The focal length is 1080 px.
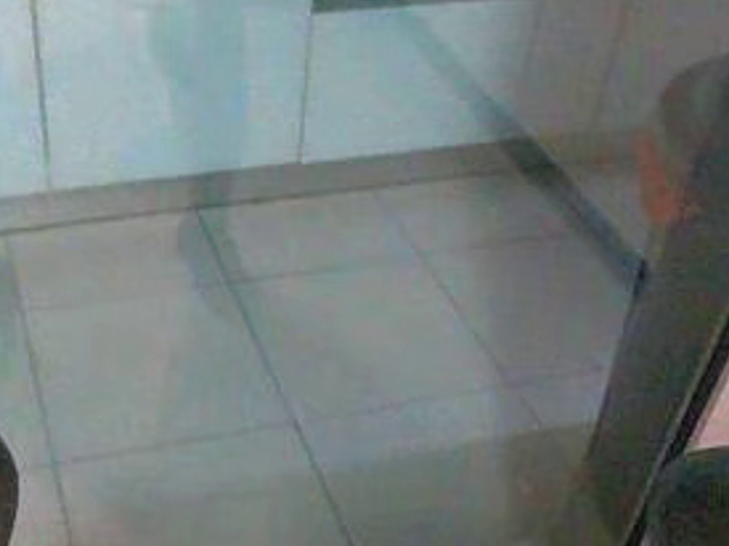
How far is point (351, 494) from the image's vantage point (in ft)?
2.582

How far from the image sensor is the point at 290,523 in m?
0.778

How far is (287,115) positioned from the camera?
0.580 metres

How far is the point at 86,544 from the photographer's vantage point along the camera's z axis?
0.738m

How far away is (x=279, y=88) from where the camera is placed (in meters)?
0.566

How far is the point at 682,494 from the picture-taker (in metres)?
0.098

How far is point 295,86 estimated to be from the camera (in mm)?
568
